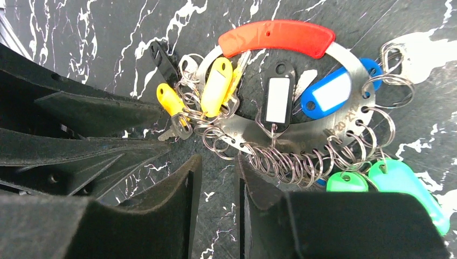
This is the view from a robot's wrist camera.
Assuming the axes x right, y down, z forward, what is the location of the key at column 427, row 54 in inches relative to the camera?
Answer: (3.9, -1.5, 4.5)
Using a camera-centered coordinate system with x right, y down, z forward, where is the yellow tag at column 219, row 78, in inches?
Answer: (-0.3, -1.6, 6.9)
